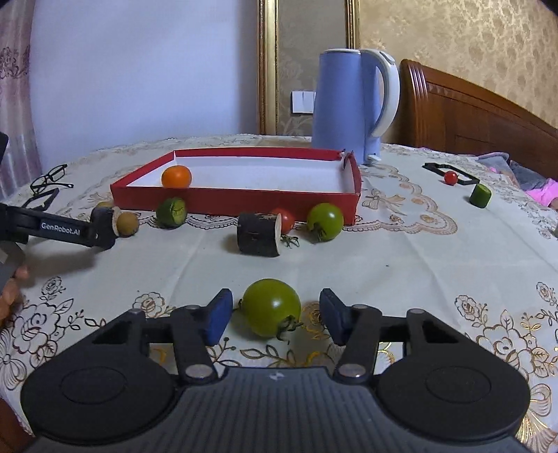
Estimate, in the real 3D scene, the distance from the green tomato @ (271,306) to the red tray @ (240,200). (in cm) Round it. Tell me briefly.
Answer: That's roughly 16 centimeters.
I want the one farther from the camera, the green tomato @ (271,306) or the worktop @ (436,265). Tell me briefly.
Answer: That would be the worktop.
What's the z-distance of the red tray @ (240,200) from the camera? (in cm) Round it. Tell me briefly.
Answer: The depth is 27 centimeters.
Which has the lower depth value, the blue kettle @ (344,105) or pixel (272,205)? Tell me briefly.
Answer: The closer one is pixel (272,205).
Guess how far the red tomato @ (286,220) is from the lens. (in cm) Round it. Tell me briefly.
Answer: Estimated at 24 centimeters.
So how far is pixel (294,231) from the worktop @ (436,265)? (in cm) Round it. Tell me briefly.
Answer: It comes to 14 centimeters.
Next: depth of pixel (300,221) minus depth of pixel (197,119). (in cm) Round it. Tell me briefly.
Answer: Close to -73 centimeters.
